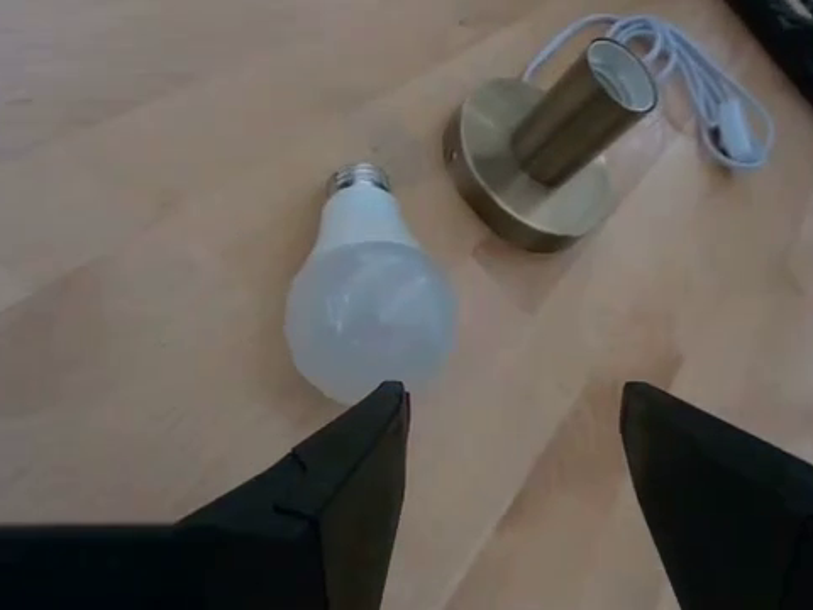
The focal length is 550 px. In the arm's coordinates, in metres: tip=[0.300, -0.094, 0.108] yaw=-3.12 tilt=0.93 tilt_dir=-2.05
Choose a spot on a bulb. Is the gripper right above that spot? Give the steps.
Bulb: at (370, 309)
Where the gripper would land: (334, 470)
Error right in the picture ≈ -0.009 m (measured parallel to the ground, though from here the point appears right of the landing spot)
Error up in the picture ≈ 0.040 m
Picture right, in the arm's axes = (cos(yaw), sin(yaw)) = (cos(-3.12), sin(-3.12)) = (-1.000, -0.022)
Picture up, in the arm's axes = (-sin(yaw), cos(yaw)) = (0.022, -1.000)
Move = error right · picture right + error up · picture up = -0.009 · (-1.000, -0.022) + 0.040 · (0.022, -1.000) = (0.010, -0.040) m
Goal = tip + move = (0.300, -0.094) + (0.010, -0.040) = (0.310, -0.134) m
Distance to move = √(0.010² + (-0.040)²) = 0.041 m
Lined up (within 0.02 m)? 0.041 ≥ 0.02, so no
